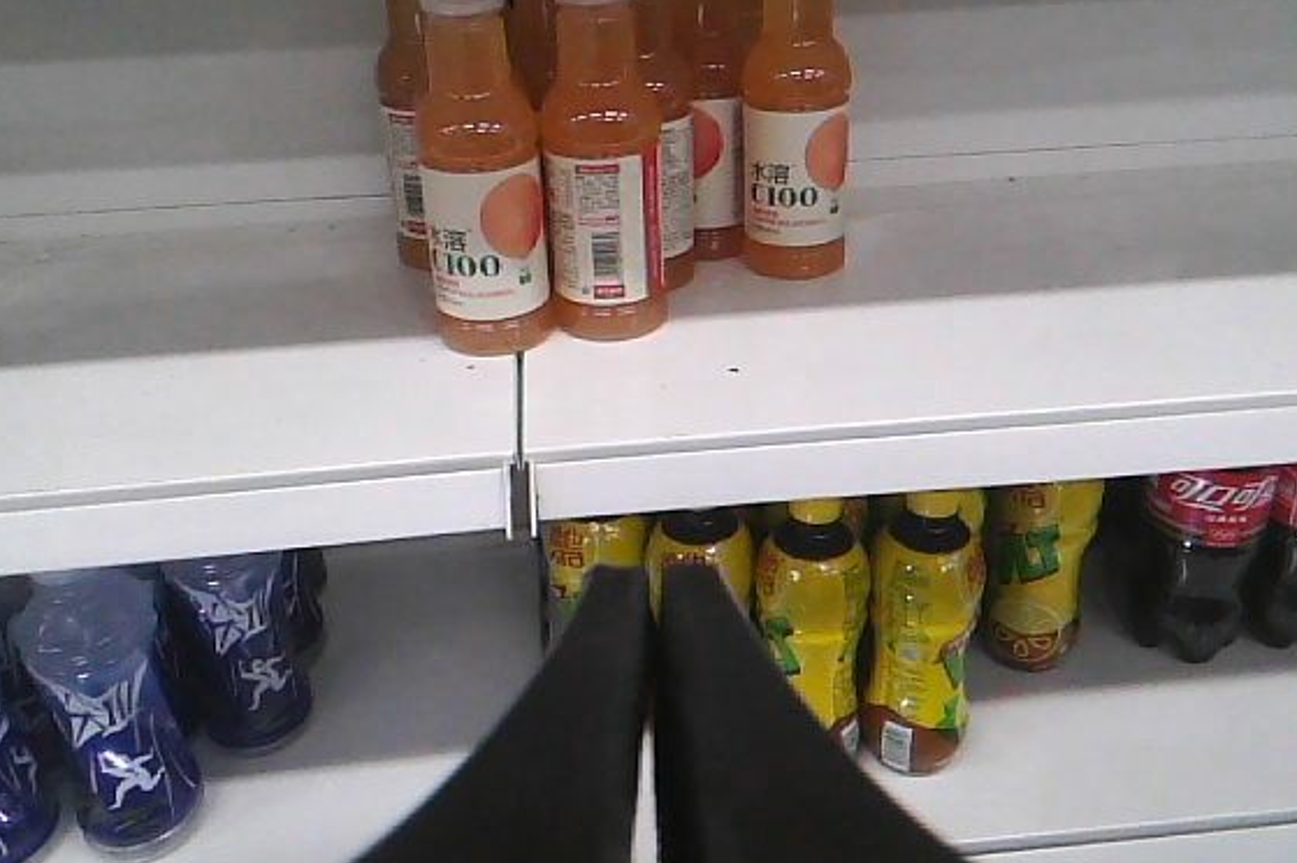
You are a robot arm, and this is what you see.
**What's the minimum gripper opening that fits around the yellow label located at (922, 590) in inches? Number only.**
2.2

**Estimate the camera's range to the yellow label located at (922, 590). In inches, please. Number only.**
26.2

